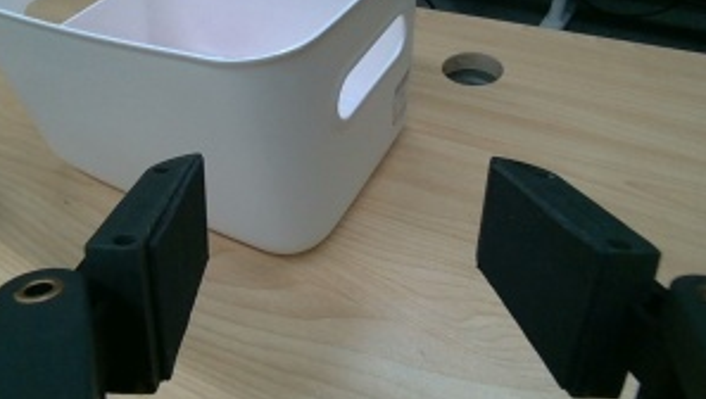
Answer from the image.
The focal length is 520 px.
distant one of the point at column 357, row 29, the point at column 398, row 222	The point at column 398, row 222
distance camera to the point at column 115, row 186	35.3 centimetres
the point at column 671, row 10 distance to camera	169.8 centimetres
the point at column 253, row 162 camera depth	24.7 centimetres
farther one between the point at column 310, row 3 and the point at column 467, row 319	The point at column 310, row 3
